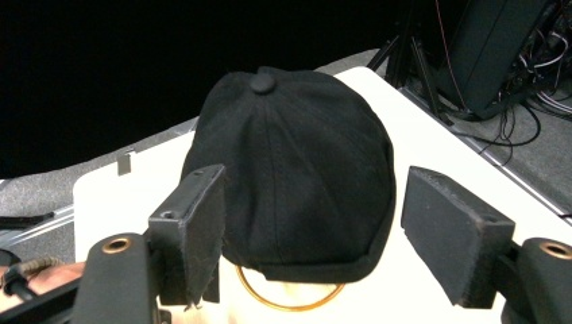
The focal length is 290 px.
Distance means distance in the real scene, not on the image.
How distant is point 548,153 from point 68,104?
1939mm

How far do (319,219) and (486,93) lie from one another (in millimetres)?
1416

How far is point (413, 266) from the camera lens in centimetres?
36.1

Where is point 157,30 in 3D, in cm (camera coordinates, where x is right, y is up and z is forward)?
(-43.6, 44.6, 99.0)

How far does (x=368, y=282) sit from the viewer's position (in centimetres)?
35.4

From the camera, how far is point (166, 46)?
3.418 ft

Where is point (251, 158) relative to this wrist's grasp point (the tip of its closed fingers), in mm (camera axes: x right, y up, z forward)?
(-29, 8, 65)

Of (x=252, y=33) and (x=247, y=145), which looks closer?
(x=247, y=145)

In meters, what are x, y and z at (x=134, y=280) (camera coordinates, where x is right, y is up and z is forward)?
(-0.028, -0.022, 0.054)

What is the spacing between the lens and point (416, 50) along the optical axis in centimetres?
139.2

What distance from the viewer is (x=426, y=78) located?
1400mm

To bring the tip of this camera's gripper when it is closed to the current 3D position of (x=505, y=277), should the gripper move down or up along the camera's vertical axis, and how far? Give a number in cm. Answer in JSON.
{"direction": "down", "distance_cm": 1.9}

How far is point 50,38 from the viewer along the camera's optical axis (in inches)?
34.28

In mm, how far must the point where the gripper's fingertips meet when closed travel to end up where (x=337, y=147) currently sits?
68

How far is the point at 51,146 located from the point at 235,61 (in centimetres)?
77.6

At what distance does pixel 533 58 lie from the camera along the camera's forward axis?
1284 mm

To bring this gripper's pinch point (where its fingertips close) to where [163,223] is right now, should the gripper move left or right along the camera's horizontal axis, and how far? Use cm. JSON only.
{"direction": "left", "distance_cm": 3.7}

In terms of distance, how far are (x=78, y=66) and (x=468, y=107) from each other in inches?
62.70

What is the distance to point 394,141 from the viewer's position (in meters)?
0.491

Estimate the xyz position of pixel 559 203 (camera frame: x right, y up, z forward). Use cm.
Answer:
(105.6, -16.0, 112.5)

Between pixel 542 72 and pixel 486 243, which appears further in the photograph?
pixel 542 72

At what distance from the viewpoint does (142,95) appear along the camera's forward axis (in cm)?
112.0

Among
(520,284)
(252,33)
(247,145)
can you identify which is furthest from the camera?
(252,33)

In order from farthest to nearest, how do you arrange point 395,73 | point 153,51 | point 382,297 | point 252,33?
1. point 395,73
2. point 252,33
3. point 153,51
4. point 382,297

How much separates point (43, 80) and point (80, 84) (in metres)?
0.096

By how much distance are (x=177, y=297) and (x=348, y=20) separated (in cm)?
146.4

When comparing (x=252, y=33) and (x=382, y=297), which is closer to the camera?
(x=382, y=297)
